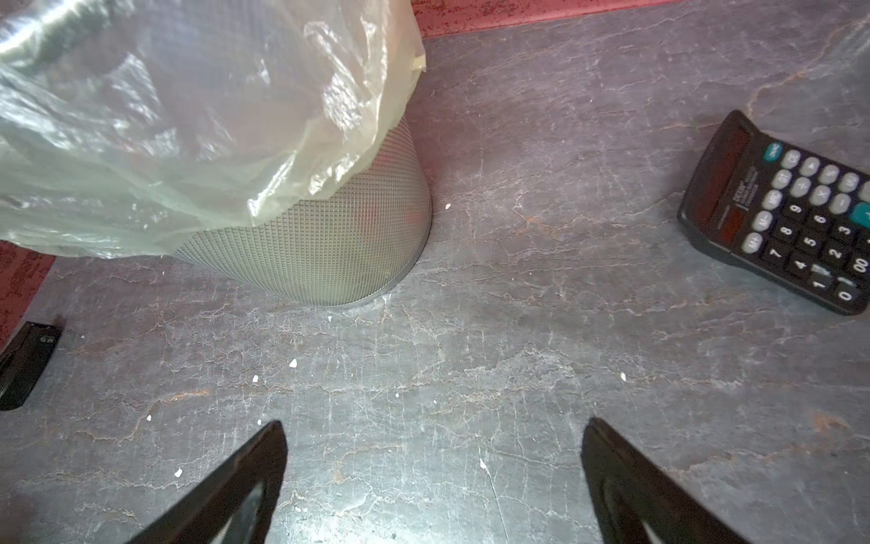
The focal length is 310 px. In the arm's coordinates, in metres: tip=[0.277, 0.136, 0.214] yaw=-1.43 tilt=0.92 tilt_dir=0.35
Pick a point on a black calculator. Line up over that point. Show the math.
Black calculator: pixel (782, 221)
Where the gripper would land: (490, 424)
Offset right in the image ~ 0.250 m
Offset up in the image ~ 0.144 m
Image right, in the arm's axes = (cos(yaw), sin(yaw)) = (cos(-1.43), sin(-1.43)) = (0.140, -0.990)
Image up, in the arm's axes = (-sin(yaw), cos(yaw)) = (0.990, 0.140)
Move = offset right * image right + offset up * image up = 0.250 * (0.140, -0.990) + 0.144 * (0.990, 0.140) = (0.178, -0.227) m
New position = tip + move = (0.277, 0.136) + (0.178, -0.227) = (0.455, -0.091) m
Distance to move = sqrt(0.178**2 + (-0.227)**2) = 0.288 m
Lined up before moving (within 0.02 m)? 0.288 >= 0.02, so no
